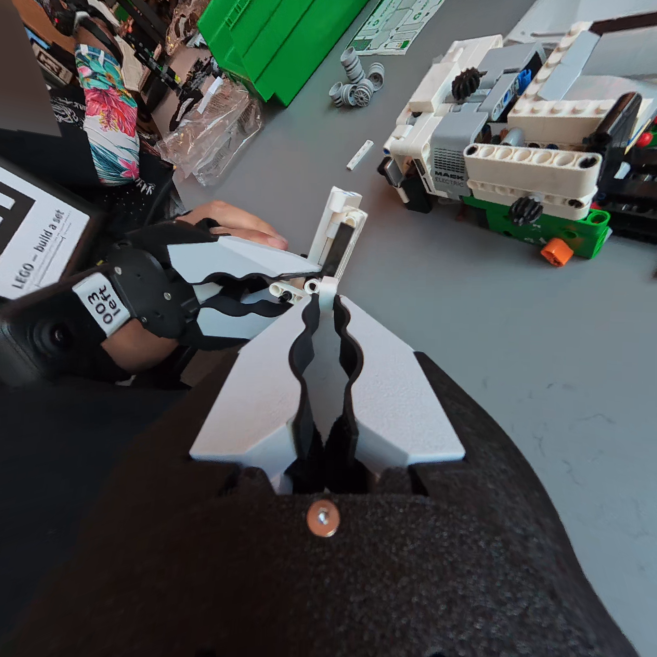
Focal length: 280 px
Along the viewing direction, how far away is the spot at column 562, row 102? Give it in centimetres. 11.8 cm
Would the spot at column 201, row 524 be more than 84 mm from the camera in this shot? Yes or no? no
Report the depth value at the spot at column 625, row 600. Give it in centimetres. 10.8 cm
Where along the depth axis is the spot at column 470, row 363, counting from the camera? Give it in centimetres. 16.5 cm
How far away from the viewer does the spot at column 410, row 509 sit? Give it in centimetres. 5.1 cm
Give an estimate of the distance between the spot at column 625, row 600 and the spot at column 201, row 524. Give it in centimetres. 16.8 cm
